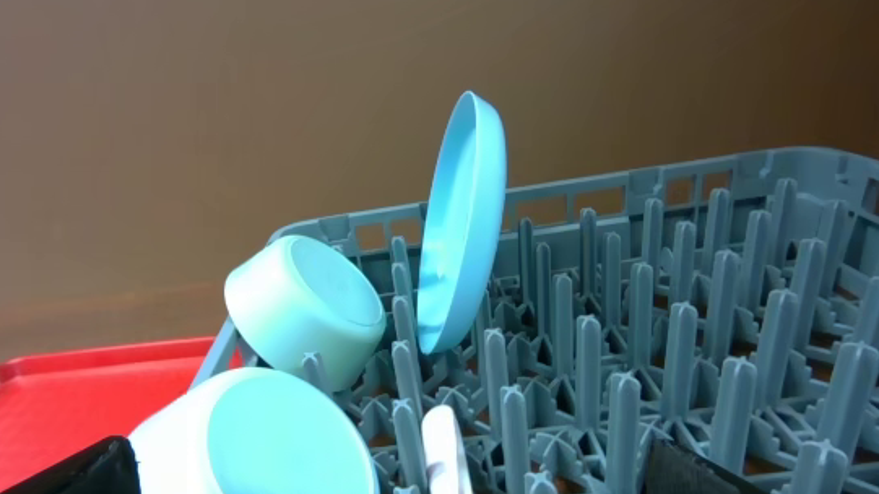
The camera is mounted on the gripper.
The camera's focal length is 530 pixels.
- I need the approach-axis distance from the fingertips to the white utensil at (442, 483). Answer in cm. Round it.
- Approx. 12 cm
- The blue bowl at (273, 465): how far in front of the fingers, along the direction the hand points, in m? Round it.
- Approx. 0.09 m
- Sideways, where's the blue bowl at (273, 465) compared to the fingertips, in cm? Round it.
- 5 cm left
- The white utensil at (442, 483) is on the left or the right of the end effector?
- Right
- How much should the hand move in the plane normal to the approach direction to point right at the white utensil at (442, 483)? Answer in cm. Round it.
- 3 cm right, 13 cm down
